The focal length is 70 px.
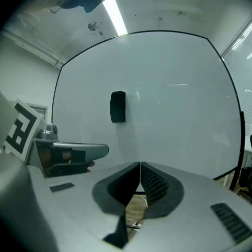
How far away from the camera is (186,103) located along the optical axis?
0.211 metres

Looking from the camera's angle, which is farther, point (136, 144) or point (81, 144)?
point (136, 144)

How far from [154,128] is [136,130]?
0.064 meters

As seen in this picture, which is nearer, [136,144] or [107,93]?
[136,144]

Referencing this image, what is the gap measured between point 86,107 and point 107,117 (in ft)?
0.419

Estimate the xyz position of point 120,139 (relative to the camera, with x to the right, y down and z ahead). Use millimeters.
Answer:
(-22, 50, 284)

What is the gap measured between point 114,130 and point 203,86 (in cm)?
41.9

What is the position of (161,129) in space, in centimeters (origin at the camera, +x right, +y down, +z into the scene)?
(12.4, 1.2, 23.9)

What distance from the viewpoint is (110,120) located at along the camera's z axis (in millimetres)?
298

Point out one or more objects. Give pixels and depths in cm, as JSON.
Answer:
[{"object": "eraser", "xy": [117, 106], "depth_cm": 25.0}]

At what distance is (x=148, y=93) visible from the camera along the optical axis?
0.254m

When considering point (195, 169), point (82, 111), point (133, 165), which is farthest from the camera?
point (82, 111)

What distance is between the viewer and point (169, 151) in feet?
0.752

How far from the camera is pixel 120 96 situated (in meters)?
0.245

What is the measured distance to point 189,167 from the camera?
20.1 cm

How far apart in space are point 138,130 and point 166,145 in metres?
0.114

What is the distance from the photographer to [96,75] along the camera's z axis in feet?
1.075

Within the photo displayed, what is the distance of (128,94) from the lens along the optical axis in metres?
0.275
